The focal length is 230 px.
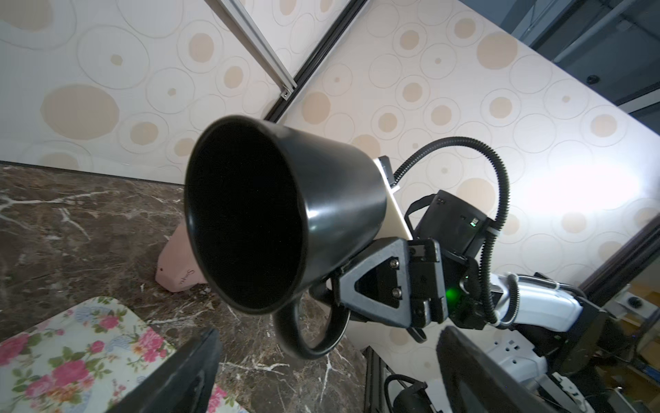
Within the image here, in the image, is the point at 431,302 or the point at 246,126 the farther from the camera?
the point at 431,302

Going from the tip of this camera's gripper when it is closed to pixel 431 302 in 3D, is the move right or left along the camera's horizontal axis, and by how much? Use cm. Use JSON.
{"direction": "right", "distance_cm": 8.7}

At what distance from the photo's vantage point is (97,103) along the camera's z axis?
16.79 inches

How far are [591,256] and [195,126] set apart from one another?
3.625 ft

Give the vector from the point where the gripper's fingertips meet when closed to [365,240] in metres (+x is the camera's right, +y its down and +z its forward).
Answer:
(0.024, -0.032, 0.046)

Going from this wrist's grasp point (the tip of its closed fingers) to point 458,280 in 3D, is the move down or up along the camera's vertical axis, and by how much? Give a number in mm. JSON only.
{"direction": "down", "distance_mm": 30}

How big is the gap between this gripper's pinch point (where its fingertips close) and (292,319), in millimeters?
27

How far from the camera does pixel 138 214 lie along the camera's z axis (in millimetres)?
465

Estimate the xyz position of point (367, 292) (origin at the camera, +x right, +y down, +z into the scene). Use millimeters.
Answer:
(34, 68, 196)

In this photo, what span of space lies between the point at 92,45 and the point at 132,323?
413mm

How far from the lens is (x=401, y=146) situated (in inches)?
28.53

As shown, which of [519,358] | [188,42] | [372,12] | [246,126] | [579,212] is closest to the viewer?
[246,126]

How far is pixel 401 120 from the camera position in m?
0.73

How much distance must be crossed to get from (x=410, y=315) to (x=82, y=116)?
61.6 centimetres

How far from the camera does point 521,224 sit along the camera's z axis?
0.65 m

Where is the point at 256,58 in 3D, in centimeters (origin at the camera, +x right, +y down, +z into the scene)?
(-18.8, -37.0, 61.6)

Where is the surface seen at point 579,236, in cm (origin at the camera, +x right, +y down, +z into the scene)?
(67.6, 7.4, 61.8)

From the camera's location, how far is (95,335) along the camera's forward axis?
10.65 inches

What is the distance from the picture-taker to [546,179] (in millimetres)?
636

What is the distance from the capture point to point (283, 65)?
2.195 ft

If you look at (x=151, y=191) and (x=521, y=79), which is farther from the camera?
(x=521, y=79)

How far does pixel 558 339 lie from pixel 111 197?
0.82 metres

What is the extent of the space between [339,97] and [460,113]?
376mm

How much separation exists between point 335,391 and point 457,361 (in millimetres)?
515

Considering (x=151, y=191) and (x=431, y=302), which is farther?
(x=151, y=191)

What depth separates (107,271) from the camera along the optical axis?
1.114 feet

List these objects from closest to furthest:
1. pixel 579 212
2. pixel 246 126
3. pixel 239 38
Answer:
pixel 246 126 < pixel 239 38 < pixel 579 212
